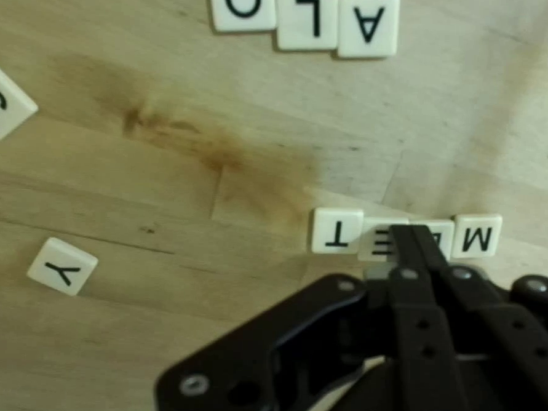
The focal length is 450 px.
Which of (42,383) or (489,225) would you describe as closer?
(489,225)

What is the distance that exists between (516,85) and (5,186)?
0.180m

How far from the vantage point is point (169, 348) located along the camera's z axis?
0.660 ft

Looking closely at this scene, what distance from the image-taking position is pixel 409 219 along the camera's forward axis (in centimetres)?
17.3

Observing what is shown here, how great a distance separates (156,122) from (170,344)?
0.098m

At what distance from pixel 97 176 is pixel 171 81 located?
1.72 inches

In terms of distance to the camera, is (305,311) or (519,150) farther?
(519,150)

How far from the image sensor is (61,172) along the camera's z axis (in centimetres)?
16.4

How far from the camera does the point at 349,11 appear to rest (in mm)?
138

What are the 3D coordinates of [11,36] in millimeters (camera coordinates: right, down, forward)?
(-77, -50, 145)

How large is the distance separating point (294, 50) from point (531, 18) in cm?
7.8

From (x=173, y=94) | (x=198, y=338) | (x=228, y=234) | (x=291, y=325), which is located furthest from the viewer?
(x=198, y=338)

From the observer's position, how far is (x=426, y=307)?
10.0 centimetres

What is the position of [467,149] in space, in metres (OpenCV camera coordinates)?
(0.071, -0.021, 0.160)

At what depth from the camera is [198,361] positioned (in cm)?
9.4

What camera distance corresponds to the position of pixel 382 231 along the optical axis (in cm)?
17.2

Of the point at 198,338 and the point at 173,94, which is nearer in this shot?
the point at 173,94

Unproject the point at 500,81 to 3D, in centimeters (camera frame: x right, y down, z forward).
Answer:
(7.8, -4.3, 14.9)

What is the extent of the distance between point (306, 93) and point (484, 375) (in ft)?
0.333

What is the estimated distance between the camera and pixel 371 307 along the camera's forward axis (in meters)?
0.119

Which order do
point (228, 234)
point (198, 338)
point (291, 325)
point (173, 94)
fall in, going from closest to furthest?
1. point (291, 325)
2. point (173, 94)
3. point (228, 234)
4. point (198, 338)

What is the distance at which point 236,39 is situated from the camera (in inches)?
5.66
